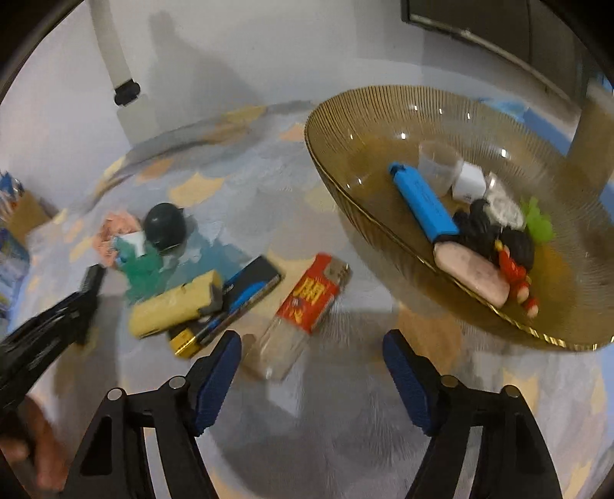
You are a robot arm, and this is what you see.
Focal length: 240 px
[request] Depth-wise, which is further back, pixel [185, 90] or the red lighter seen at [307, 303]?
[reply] pixel [185, 90]
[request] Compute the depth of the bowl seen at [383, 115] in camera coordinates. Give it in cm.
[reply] 17.4
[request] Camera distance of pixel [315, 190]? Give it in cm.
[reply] 18.9
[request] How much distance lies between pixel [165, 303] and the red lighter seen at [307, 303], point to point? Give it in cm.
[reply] 8.6
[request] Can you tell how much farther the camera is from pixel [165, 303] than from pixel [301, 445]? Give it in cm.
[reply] 3.0
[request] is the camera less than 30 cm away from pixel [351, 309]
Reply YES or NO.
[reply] YES.
